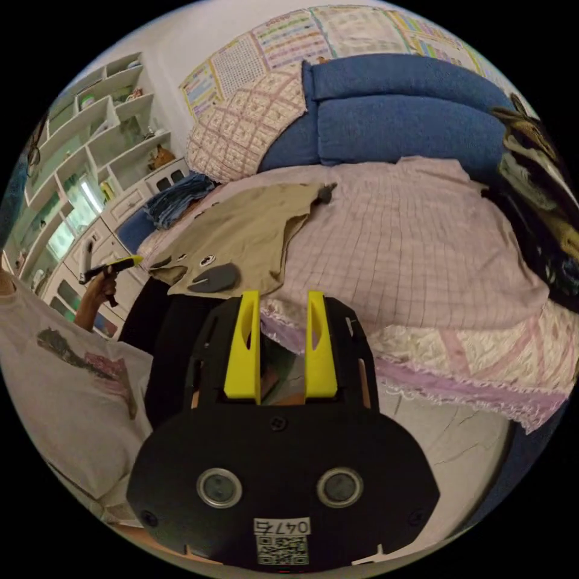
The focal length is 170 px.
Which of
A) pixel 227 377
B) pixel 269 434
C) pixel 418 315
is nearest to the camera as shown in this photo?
pixel 269 434

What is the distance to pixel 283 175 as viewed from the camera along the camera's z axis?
2.441 feet

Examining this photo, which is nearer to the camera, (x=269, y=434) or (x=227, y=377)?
(x=269, y=434)

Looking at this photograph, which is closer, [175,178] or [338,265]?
[338,265]

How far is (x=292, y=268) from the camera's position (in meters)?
0.32

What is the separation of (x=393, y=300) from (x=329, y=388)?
0.681 feet

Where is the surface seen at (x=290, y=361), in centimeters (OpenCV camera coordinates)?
(-1.0, 36.5, 88.9)

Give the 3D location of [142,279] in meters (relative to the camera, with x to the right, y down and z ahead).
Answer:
(-1.607, -0.163, 1.402)

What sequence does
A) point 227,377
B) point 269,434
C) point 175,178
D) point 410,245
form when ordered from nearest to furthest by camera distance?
point 269,434 < point 227,377 < point 410,245 < point 175,178

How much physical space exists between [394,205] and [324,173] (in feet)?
1.39

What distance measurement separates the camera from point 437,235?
0.25m

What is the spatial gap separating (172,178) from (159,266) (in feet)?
5.77

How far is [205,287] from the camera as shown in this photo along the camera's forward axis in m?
0.31

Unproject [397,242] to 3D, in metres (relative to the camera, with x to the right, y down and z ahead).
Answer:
(0.194, -0.096, 0.268)

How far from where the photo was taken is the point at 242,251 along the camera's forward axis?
371 mm

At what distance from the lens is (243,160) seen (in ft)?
2.77

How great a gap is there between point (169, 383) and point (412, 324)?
0.43m

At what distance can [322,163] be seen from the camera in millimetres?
723

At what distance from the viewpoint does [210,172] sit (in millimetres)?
1010

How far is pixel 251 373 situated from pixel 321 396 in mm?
31

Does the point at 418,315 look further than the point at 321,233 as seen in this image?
No

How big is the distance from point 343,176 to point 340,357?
69.2cm

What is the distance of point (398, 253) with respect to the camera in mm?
255
